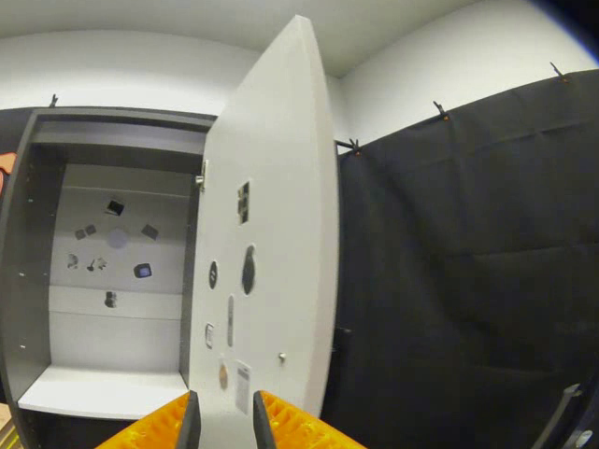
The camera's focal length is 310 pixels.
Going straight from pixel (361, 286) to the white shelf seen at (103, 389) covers 97 cm.
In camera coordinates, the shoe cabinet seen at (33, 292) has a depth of 43 cm.
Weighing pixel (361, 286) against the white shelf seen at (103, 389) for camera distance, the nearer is the white shelf seen at (103, 389).
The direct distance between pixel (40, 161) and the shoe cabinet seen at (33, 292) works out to 32 cm.
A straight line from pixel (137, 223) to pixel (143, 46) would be 121 cm long.
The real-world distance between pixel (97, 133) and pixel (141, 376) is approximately 62 cm.
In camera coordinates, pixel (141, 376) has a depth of 56 cm.
